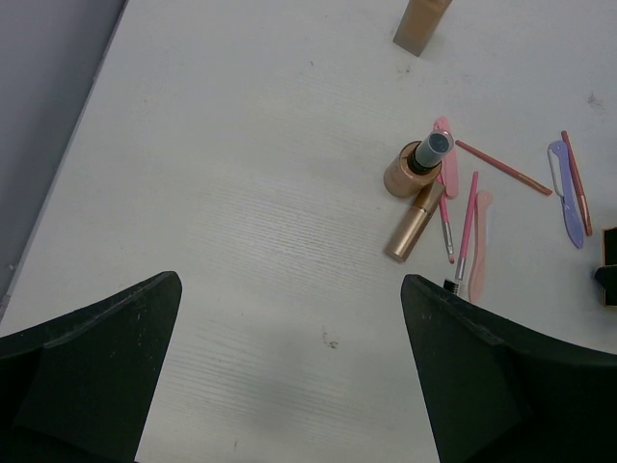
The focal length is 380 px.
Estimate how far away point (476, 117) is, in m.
0.366
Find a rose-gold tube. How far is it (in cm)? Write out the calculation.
Location: (412, 226)
Edges: (393, 257), (437, 181)
Size in the image = sqrt((437 - 393)^2 + (257 - 181)^2) = 88 px
True size ≈ 8.0 cm
Distance from the camera = focal length * true size / size in the image = 380 * 8.0 / 88 = 34.5 cm
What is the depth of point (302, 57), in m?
0.368
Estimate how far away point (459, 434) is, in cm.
9.6
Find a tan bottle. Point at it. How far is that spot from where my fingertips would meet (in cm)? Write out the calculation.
Where the fingertips would meet: at (290, 281), depth ≈ 14.9 cm
Tan bottle: at (415, 169), depth ≈ 29.3 cm
Forward = object depth - fingertip depth = 29.3 - 14.9 = 14.4 cm
Right of the fingertips ≈ 9.2 cm
Down from the fingertips ≈ -7.1 cm
Distance = sqrt(forward^2 + right^2 + down^2) = sqrt(14.4^2 + 9.2^2 + (-7.1)^2) = 18.5 cm
